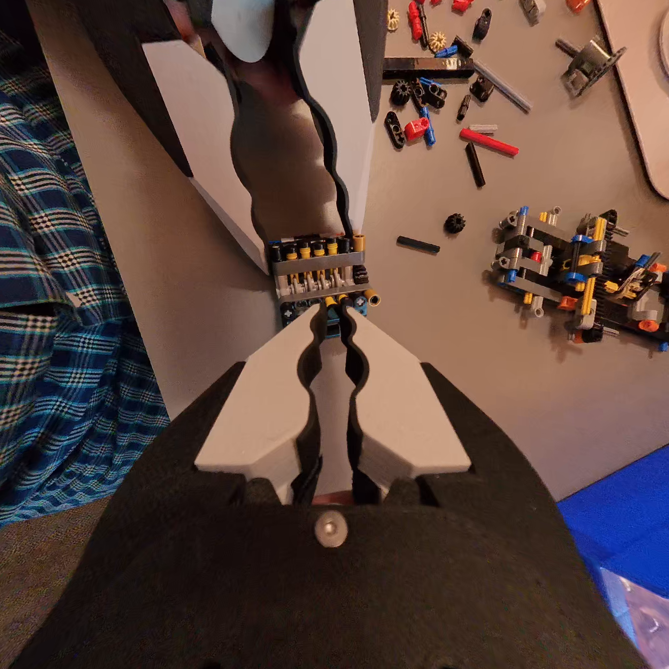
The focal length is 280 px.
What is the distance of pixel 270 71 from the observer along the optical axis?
0.139m

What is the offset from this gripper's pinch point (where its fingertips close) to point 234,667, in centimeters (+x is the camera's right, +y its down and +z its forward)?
(-1.3, 5.8, -11.6)

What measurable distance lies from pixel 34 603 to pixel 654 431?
55.30 inches

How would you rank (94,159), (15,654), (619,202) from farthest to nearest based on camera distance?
(15,654)
(619,202)
(94,159)

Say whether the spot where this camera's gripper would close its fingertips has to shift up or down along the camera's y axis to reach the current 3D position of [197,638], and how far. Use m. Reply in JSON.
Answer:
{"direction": "down", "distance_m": 0.056}

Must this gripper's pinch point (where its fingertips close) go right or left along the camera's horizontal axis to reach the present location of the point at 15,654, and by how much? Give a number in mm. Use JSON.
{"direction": "left", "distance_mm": 878}

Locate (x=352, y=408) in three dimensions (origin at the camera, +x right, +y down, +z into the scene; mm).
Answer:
(5, 21, 78)

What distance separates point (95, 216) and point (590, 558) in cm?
35.9

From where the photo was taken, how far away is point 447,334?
20.4cm

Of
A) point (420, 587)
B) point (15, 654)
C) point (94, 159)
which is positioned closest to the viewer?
point (420, 587)

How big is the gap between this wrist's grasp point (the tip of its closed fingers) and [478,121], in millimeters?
186

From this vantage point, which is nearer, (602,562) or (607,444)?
(602,562)

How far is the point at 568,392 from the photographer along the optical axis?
0.223 m

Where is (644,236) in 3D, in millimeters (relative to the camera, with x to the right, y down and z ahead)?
(263, -83, 238)

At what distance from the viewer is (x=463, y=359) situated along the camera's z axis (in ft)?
0.676

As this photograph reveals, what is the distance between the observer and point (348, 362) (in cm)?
11.0

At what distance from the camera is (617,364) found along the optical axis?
23.3cm

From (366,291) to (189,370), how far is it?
117mm

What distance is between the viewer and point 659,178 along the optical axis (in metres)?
0.236

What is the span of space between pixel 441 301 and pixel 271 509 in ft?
0.604

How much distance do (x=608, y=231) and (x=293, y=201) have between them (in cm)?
23.4

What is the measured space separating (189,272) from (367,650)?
0.591 feet

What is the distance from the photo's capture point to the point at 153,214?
16.6 cm

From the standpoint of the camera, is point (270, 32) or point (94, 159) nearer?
point (270, 32)

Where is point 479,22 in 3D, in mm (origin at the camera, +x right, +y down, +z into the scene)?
(103, -221, 199)

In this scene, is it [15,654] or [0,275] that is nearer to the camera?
[0,275]

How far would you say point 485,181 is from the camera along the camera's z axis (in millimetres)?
208
